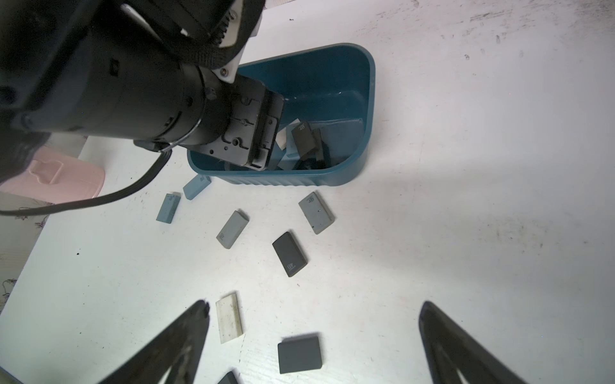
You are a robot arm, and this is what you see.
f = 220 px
1. Would moving the small blue eraser seen at (171, 199) a bit to the right, as the camera sees it, bring it sideways closer to the black eraser seen at (285, 245)?
A: no
B: yes
B
2. Is the gripper's left side, from the camera's view, the side facing the grey eraser seen at (235, 224)?
A: yes
B: no
A
3. Would sliding the small blue eraser seen at (171, 199) rightward in the image start closing the horizontal gap to the black eraser seen at (285, 245)?
A: yes
B: no
A
